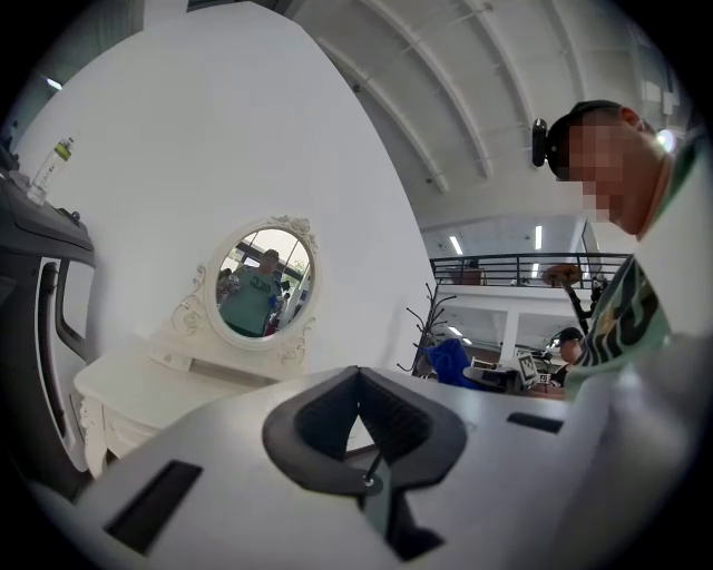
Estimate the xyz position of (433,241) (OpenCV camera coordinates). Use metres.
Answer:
(2.741, -1.546, 5.527)

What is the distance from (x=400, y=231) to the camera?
4.836 feet

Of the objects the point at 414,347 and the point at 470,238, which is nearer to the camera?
the point at 414,347

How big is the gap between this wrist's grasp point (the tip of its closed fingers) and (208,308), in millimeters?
784

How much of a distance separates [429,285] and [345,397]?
1998 millimetres

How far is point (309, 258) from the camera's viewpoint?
0.921m

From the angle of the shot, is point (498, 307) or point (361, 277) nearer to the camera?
point (361, 277)

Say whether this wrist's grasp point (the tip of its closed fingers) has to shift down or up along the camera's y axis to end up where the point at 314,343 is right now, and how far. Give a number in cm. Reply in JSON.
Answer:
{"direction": "down", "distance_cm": 28.0}

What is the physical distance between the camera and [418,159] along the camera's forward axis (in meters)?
4.391

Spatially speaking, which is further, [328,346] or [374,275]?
[374,275]

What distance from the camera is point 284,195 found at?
2.585 ft

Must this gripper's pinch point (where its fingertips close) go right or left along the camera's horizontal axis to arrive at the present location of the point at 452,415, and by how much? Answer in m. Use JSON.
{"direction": "right", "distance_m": 0.031}

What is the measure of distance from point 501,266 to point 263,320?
15.434 feet

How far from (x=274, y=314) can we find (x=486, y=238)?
6.108 metres

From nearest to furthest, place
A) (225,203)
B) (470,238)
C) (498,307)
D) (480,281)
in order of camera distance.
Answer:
(225,203) < (498,307) < (480,281) < (470,238)

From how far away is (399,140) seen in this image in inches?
163.38

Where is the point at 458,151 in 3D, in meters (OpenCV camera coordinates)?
(3.031, -3.948, 3.763)

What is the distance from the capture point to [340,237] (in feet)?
3.353

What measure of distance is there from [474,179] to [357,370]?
630.2cm

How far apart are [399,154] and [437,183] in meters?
1.525

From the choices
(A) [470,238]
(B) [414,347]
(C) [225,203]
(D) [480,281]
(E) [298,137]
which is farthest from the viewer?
(A) [470,238]

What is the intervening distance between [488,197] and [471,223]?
3.157ft

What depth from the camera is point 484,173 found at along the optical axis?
12.438 feet

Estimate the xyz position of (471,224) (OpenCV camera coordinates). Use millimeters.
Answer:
(3631, -1904, 4518)

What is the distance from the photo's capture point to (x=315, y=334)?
916 mm

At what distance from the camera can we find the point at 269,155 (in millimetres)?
715

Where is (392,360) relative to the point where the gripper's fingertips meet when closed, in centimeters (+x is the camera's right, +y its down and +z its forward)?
(32.4, 63.3, 132.5)
